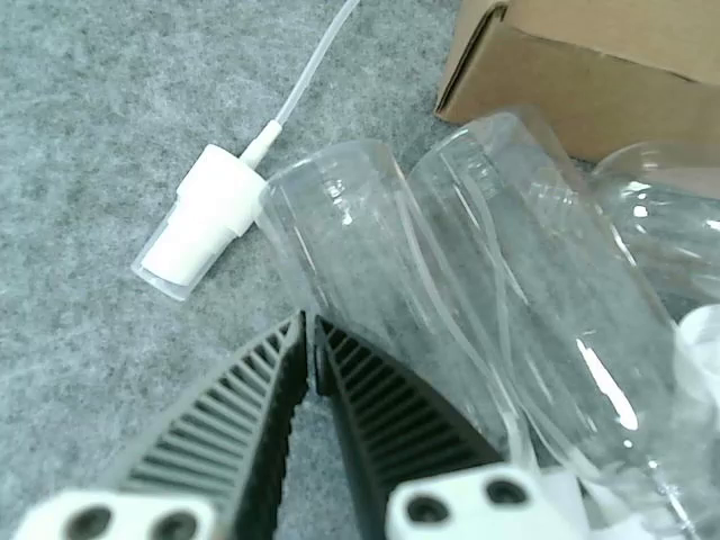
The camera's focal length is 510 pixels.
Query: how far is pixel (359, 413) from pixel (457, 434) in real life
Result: 0.019 m
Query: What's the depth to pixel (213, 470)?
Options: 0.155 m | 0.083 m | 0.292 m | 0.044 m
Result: 0.083 m
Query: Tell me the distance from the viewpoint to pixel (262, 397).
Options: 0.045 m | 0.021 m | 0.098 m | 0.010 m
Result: 0.098 m
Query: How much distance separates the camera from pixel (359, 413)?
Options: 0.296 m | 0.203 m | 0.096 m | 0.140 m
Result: 0.096 m
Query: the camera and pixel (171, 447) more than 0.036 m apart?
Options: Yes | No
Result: Yes
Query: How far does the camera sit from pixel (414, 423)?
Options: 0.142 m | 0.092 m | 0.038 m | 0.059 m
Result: 0.092 m
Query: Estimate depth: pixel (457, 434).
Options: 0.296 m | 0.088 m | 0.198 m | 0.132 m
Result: 0.088 m
